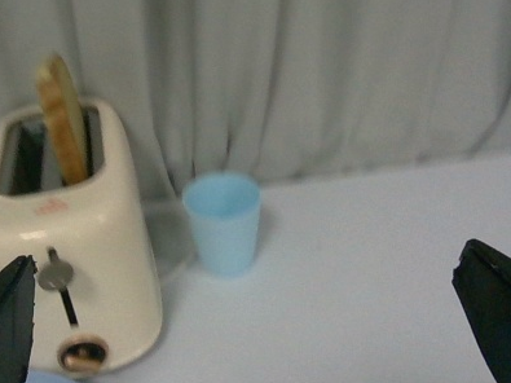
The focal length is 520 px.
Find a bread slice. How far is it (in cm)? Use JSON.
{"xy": [56, 88], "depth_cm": 40.4}
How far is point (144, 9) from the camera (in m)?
0.47
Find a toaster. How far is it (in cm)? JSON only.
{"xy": [82, 230], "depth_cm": 36.5}
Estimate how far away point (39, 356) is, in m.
0.40
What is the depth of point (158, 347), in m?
0.45
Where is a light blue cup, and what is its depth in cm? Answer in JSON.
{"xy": [223, 201], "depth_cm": 52.8}
